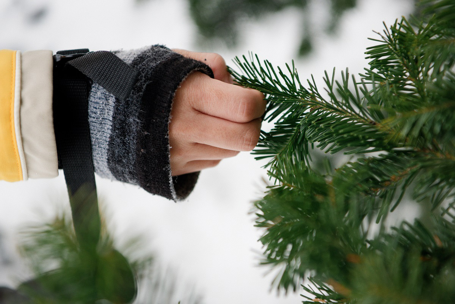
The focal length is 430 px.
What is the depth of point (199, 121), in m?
0.318
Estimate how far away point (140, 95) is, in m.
0.310
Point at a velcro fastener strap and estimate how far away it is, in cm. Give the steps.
Location: (107, 72)
Endpoints: (76, 57), (132, 85)
Span in pixels = √((132 - 76)² + (85 - 57)²) = 63 px
Real span ≈ 4.5 cm
Depth = focal length × real span / span in pixels = 430 × 4.5 / 63 = 30.7 cm
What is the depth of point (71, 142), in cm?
34.8
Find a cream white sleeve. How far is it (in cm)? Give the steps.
Location: (38, 114)
Endpoints: (34, 51), (41, 178)
Span in pixels = √((41 - 34)² + (178 - 51)²) = 127 px
Real span ≈ 9.5 cm
Depth = focal length × real span / span in pixels = 430 × 9.5 / 127 = 32.2 cm
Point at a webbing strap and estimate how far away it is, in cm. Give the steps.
Location: (79, 128)
Endpoints: (81, 246), (88, 50)
Span in pixels = √((88 - 81)² + (246 - 50)²) = 196 px
Real span ≈ 15.4 cm
Depth = focal length × real span / span in pixels = 430 × 15.4 / 196 = 33.8 cm
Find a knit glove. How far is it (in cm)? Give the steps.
Location: (141, 123)
Endpoints: (134, 183), (151, 46)
Span in pixels = √((151 - 134)² + (183 - 46)²) = 138 px
Real span ≈ 10.4 cm
Depth = focal length × real span / span in pixels = 430 × 10.4 / 138 = 32.4 cm
